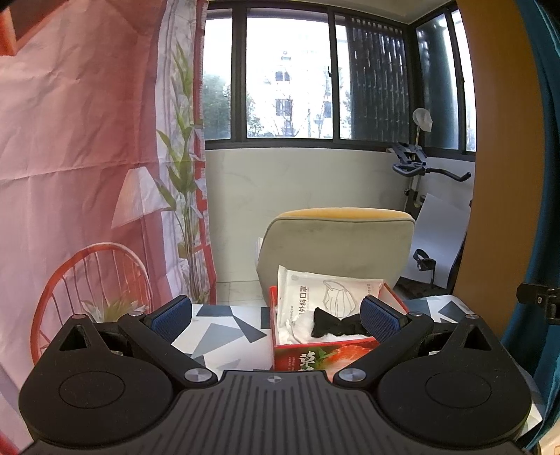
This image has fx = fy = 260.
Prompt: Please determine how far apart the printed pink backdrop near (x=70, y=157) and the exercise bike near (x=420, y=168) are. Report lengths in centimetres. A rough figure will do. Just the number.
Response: 133

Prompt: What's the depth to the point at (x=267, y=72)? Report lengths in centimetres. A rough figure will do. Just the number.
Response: 156

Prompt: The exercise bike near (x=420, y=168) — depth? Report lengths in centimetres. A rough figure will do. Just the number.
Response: 110

